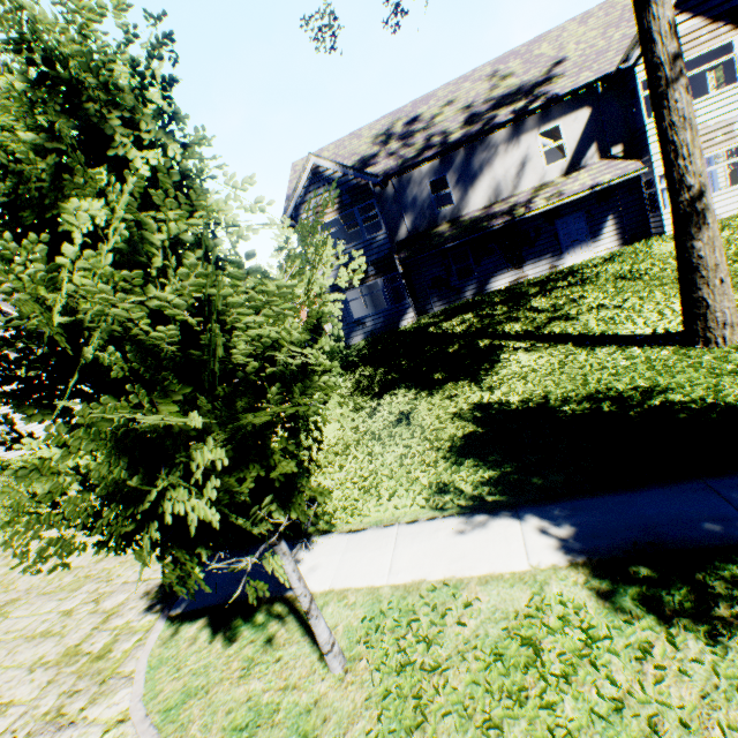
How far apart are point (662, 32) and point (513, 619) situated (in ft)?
30.5

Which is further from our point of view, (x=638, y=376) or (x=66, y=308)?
(x=638, y=376)

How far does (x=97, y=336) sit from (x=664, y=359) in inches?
361

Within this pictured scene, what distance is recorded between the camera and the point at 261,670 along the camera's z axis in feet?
13.6

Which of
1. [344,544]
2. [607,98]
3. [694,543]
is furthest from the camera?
[607,98]

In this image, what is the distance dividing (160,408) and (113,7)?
238cm

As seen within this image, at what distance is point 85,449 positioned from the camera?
6.24ft

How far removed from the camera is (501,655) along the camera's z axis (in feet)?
11.2

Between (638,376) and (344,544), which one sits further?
(638,376)

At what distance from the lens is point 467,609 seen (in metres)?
3.99

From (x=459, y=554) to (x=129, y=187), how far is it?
5.04m

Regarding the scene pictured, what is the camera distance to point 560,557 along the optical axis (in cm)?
420

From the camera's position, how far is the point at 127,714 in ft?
14.2

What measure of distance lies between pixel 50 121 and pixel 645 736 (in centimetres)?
542

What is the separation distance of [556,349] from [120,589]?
10784 millimetres

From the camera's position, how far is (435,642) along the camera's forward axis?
373 cm

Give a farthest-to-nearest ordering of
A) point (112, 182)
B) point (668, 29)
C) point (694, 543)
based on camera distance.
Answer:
point (668, 29) > point (694, 543) > point (112, 182)

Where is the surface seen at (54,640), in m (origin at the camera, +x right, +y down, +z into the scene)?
(-5.21, 4.50, 6.12)

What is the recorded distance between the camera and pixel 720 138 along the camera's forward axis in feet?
45.9

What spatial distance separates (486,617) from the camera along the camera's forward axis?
382 centimetres

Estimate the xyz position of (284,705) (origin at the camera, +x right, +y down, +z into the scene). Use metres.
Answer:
(-0.85, 3.36, 3.69)

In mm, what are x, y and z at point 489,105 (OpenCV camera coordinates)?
(5674, -12407, 17375)
